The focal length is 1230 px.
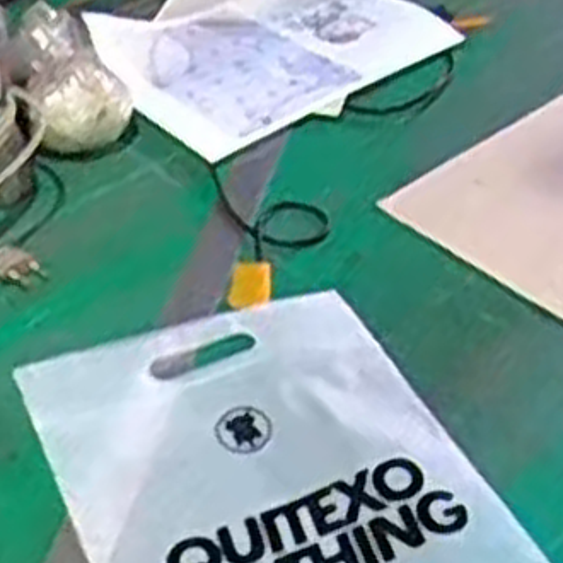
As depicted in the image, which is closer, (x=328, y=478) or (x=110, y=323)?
(x=328, y=478)

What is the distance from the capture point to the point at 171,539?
75.2 centimetres

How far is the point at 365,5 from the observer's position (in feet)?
4.04

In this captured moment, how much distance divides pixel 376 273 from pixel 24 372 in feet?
0.91

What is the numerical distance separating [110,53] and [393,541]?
58.9 cm

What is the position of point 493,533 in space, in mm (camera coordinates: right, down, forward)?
(128, 151, 754)

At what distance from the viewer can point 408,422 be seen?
0.82 m

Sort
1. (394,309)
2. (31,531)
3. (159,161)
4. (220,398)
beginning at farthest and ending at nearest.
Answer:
1. (159,161)
2. (394,309)
3. (220,398)
4. (31,531)

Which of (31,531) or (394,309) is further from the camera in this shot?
(394,309)

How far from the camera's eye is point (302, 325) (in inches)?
34.31

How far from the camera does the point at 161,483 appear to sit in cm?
77.4

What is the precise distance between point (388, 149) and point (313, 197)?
0.311 feet

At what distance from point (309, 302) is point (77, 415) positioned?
0.616 ft

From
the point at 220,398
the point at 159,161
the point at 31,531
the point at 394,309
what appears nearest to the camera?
the point at 31,531

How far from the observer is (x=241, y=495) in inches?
30.40

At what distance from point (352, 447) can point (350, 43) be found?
19.63 inches

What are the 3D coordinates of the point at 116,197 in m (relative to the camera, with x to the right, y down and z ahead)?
(-0.134, -0.069, 0.998)

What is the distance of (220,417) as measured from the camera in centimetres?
81.5

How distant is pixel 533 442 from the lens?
0.88 meters

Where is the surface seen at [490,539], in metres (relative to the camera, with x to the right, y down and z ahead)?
(0.125, 0.155, 0.750)

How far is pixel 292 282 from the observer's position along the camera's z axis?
94.2 centimetres

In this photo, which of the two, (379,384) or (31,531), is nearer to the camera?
(31,531)

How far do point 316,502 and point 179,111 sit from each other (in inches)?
16.73
